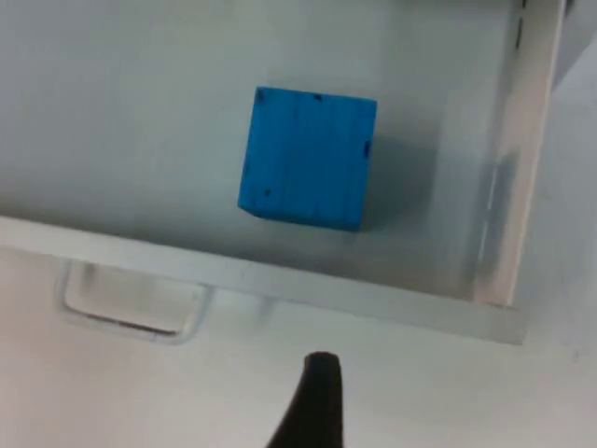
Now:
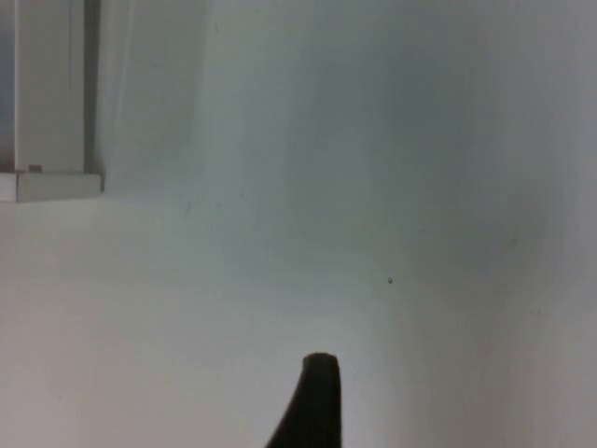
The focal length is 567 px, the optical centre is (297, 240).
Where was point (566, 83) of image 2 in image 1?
out of view
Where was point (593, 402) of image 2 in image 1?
out of view
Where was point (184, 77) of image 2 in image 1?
[579, 210]
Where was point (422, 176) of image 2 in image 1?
out of view
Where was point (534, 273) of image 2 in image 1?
out of view
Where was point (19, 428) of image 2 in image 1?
out of view
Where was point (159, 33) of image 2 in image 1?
[553, 161]
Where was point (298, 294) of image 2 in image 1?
out of view
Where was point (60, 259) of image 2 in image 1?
[416, 391]
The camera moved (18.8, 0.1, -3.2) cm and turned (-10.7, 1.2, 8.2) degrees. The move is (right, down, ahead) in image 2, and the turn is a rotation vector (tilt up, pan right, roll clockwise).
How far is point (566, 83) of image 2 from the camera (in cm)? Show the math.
In image 1: out of view, so can't triangulate
Depth ≈ 28.8 cm
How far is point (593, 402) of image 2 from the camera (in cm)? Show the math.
In image 1: out of view, so can't triangulate
Depth ≈ 28.4 cm
